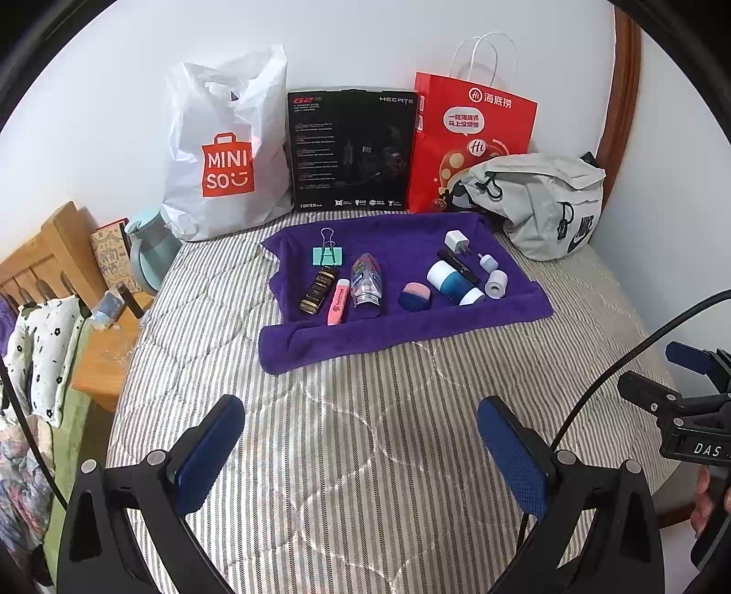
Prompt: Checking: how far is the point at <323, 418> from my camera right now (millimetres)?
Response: 261mm

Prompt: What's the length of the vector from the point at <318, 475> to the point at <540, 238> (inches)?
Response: 18.6in

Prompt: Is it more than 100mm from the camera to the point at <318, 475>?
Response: yep

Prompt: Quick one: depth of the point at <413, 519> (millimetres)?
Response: 196mm

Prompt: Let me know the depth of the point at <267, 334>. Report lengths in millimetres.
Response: 273mm

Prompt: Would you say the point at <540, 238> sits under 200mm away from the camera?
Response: nope

